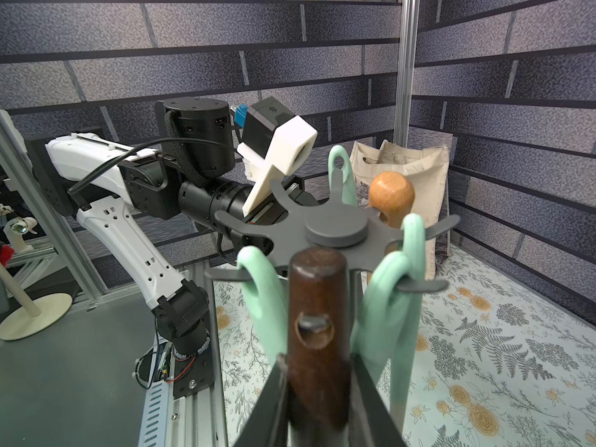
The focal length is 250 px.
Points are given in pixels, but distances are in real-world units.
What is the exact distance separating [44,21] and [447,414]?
96.0 centimetres

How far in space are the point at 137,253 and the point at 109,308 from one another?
342 millimetres

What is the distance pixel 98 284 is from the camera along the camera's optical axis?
0.70 metres

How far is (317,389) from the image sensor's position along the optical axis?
0.246ft

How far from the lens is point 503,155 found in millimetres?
590

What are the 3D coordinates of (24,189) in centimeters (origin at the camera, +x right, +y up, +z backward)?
(-56.1, 6.6, -55.8)

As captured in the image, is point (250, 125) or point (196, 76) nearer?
point (250, 125)

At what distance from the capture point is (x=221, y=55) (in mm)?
619

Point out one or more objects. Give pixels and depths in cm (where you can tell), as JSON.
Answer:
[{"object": "kitchen utensil rack", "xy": [336, 230]}, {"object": "dark brown wooden handle", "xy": [317, 286], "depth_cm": 7.2}]

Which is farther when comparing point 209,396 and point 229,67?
point 229,67

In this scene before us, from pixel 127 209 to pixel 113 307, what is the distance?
355 millimetres

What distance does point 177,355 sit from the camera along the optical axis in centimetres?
52.6

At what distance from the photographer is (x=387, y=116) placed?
0.86 meters

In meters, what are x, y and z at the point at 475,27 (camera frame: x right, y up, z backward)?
(0.434, 0.448, -0.584)

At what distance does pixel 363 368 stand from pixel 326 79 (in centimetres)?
78.5

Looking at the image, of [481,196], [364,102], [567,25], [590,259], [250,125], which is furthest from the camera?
[364,102]

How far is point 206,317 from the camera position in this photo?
61.6 cm

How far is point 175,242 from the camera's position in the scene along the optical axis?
77.3 cm
